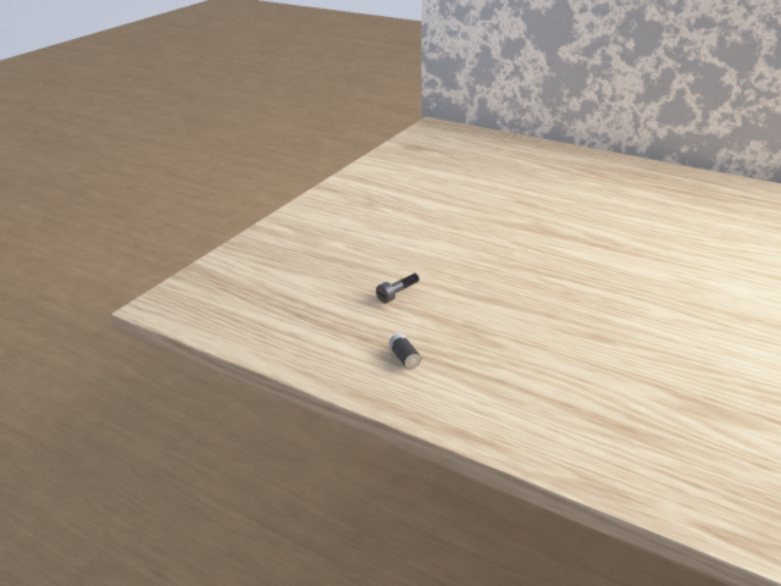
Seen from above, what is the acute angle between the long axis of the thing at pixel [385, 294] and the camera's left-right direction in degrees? around 42 degrees
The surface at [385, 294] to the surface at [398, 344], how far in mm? around 134mm
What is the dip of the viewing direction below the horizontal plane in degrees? around 33 degrees
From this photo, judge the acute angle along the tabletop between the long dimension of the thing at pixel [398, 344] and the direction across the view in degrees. around 66 degrees
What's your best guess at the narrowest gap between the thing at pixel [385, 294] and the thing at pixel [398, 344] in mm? around 102mm
